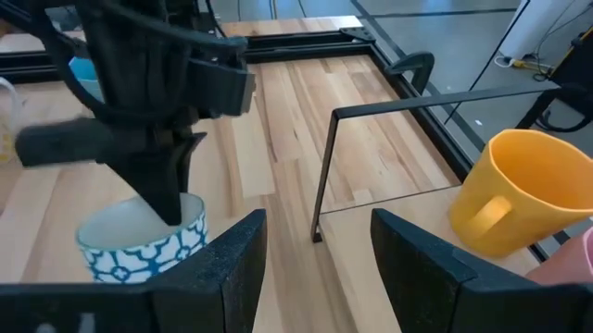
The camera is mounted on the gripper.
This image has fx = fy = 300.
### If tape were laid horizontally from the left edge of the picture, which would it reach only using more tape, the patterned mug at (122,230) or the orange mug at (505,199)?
the orange mug

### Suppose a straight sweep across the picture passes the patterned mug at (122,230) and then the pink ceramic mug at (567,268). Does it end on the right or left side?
right

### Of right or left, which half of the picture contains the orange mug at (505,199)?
right

